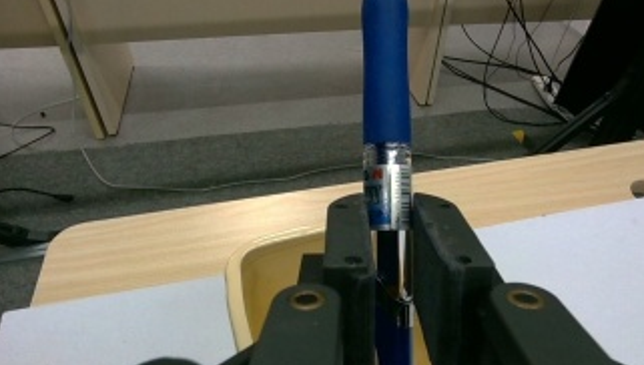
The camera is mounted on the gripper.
Q1. Not the pixel distance, the real one: how far is the beige cup @ (263,269) from the spot at pixel (29,117)?
a) 1.85 m
b) 2.99 m
A1. a

Q2. Next, the distance between the spot at pixel (578,137) and the spot at pixel (19,267).
a) 0.88 m
b) 3.66 m
c) 1.79 m
d) 7.45 m
A2. c

Q3. closest to cam between the beige cup @ (263,269) and the spot at pixel (496,133)?
a) the beige cup @ (263,269)
b) the spot at pixel (496,133)
A3. a

Q4. is the spot at pixel (19,267) nearer to camera compared to the spot at pixel (29,117)
a) Yes
b) No
A4. a

